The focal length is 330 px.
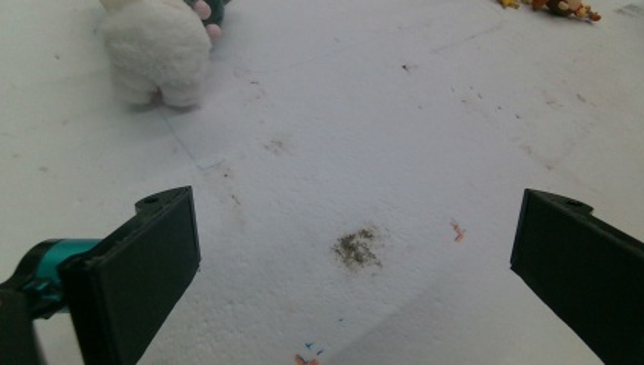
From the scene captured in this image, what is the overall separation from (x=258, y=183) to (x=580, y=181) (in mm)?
200

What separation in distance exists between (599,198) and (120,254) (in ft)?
0.823

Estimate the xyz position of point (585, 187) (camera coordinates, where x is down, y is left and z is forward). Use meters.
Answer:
(0.003, -0.165, 0.205)

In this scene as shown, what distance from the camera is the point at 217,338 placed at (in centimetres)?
12.8

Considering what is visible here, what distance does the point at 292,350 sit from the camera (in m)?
0.129

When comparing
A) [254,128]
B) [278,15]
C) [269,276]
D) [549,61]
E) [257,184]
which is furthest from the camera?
[549,61]

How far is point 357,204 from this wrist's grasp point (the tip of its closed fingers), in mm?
61

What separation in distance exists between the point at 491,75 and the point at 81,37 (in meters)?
0.300

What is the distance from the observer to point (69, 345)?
0.099 m

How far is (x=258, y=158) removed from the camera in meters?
0.181

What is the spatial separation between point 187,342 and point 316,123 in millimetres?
134

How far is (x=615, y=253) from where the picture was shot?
0.068 meters

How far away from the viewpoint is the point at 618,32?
348 millimetres

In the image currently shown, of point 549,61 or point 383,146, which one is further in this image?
point 549,61

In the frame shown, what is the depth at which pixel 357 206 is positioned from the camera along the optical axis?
0.173m

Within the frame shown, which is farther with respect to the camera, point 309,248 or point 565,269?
point 309,248

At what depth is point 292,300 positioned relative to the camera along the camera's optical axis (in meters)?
0.141

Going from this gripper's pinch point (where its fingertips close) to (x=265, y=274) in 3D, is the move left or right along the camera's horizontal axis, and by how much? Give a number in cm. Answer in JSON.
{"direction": "left", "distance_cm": 3.5}

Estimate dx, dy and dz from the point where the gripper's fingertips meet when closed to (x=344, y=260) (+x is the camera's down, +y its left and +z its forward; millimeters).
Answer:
(29, -1, 41)

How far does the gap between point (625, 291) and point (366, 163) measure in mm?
133

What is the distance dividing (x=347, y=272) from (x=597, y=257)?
0.316ft

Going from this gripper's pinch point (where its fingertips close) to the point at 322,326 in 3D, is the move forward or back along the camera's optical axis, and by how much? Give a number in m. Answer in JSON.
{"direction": "forward", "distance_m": 0.023}

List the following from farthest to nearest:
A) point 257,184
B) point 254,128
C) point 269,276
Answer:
point 254,128 > point 257,184 > point 269,276

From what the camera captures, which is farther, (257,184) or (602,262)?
(257,184)

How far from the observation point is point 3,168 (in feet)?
0.512

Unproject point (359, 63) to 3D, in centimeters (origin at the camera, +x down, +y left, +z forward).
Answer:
(-8.9, -2.8, 24.6)

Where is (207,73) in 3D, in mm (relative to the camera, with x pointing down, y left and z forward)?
(-71, 75, 216)
